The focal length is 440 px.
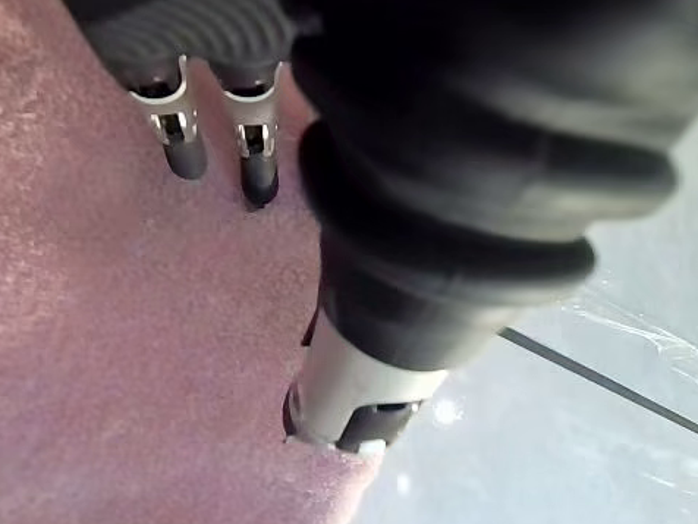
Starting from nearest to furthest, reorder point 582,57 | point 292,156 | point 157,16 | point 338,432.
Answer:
point 582,57, point 157,16, point 338,432, point 292,156

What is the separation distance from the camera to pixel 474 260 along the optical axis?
55 mm

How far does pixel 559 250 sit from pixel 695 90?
2.5 cm

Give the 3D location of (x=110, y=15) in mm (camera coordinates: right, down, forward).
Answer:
(-38, -39, 66)

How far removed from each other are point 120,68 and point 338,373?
7.6 cm

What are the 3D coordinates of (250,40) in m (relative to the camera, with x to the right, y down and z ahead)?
(-0.016, -0.035, 0.068)

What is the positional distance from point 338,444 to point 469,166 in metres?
0.078

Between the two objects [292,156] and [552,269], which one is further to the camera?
[292,156]

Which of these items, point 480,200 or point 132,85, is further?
point 132,85

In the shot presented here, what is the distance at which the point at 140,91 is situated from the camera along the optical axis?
10.4cm

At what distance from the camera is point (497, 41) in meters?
0.042

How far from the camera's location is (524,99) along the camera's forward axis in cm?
4.5

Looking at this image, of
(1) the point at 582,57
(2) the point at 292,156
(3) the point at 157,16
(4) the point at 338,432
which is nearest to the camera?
(1) the point at 582,57

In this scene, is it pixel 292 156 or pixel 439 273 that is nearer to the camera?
pixel 439 273

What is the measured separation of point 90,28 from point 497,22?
69 mm

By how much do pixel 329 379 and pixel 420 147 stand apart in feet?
0.177

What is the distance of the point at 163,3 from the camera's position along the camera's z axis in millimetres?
61

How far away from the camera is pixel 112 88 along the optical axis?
5.84 inches

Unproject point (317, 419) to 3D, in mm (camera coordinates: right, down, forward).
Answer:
(-7, 35, 100)

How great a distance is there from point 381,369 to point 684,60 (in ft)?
0.187

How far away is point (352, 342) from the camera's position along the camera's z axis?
7.5 centimetres

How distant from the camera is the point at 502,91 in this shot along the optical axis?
4.5 centimetres

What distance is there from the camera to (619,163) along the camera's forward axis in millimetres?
53
